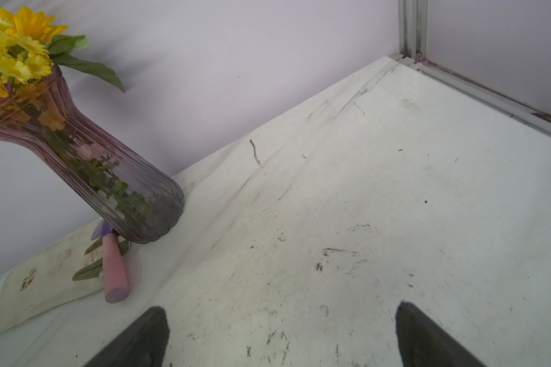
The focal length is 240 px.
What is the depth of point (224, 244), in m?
0.304
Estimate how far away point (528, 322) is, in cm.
16.5
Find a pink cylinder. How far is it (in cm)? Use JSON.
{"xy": [114, 271], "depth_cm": 31.5}
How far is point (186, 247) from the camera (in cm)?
32.5
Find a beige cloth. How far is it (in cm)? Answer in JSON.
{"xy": [39, 286], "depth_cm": 38.0}
